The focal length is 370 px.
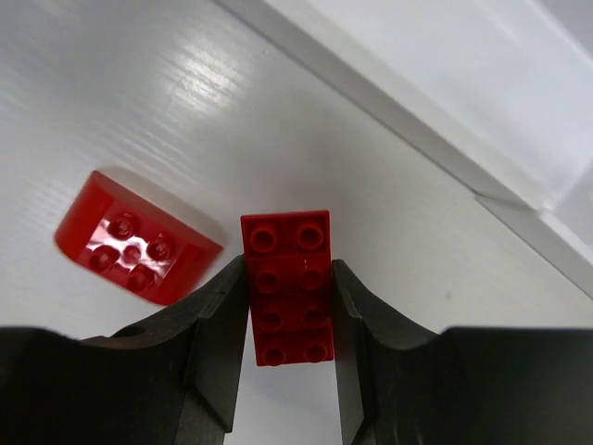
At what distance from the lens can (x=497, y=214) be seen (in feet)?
0.61

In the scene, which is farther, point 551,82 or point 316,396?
point 316,396

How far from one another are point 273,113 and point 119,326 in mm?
122

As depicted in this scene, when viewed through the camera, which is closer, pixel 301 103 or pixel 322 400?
pixel 301 103

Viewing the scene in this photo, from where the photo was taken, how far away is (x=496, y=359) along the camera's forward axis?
0.105 ft

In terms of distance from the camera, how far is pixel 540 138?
177 millimetres

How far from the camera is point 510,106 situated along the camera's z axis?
17.0 cm

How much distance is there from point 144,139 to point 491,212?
0.17 metres

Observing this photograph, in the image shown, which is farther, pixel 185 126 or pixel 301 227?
pixel 185 126

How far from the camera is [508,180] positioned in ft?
0.59

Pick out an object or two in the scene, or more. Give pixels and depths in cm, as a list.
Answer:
- long red brick (287, 287): 13.5 cm

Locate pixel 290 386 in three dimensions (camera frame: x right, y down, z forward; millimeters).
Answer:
(-8, 89, 194)

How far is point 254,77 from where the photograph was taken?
15.1cm

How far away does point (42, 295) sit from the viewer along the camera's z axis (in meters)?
0.16

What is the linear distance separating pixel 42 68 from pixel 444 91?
16.5 centimetres

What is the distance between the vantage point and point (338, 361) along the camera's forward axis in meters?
0.11

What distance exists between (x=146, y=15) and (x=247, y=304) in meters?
0.12

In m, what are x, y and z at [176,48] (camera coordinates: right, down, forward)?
(-0.051, -0.068, 0.143)
